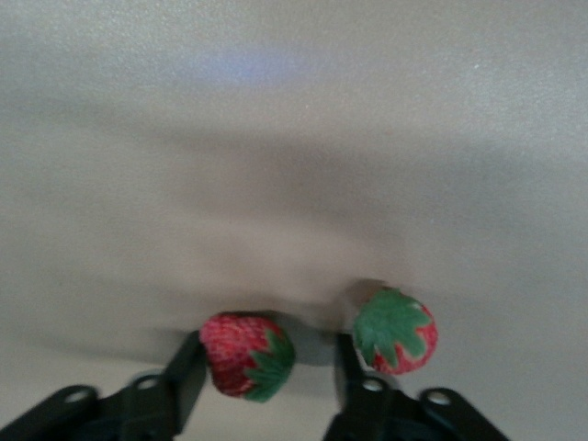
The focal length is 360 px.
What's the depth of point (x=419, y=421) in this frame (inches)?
4.1 inches
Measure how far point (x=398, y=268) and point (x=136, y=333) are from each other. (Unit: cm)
11.4 centimetres
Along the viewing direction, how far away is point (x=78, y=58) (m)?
0.114 metres
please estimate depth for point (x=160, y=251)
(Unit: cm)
13.8 centimetres
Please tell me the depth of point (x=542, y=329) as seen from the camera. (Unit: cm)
15.8 centimetres
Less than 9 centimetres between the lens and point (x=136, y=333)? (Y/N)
N
